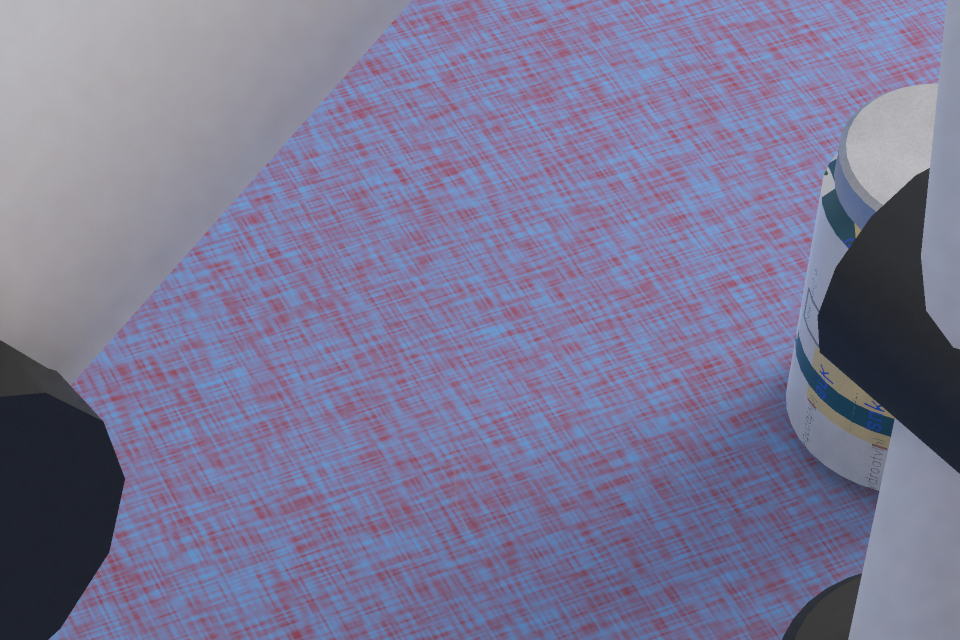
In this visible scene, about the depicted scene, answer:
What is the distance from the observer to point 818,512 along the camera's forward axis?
3.287ft

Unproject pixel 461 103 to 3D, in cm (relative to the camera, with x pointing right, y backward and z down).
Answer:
(-0.7, -113.6, -8.0)

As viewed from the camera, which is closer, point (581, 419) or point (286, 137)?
point (286, 137)

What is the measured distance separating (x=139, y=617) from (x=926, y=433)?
0.916ft

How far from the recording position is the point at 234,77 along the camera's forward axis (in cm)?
48.5

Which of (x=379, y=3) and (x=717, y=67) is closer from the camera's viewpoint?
(x=379, y=3)

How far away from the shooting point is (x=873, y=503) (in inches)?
39.60

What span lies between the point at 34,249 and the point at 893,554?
420 millimetres

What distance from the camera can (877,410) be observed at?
97.8cm

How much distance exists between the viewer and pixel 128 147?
1.581 feet

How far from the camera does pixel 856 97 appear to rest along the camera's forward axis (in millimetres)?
1149

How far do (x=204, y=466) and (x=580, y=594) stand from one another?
0.131m

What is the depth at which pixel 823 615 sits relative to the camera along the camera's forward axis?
3.037ft

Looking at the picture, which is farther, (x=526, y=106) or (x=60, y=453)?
(x=526, y=106)

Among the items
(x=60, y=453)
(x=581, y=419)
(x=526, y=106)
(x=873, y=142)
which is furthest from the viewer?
(x=526, y=106)

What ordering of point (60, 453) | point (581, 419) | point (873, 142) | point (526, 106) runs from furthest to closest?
point (526, 106), point (581, 419), point (873, 142), point (60, 453)

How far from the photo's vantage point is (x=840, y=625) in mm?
923

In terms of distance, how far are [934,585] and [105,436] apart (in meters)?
0.401

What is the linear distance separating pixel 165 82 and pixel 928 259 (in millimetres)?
339

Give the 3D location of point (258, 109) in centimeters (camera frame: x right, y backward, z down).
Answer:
(-3.5, -49.1, -3.4)

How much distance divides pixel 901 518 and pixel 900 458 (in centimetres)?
1.9

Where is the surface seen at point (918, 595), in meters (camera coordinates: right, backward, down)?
(0.121, -0.850, 0.076)

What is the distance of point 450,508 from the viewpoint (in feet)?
3.265
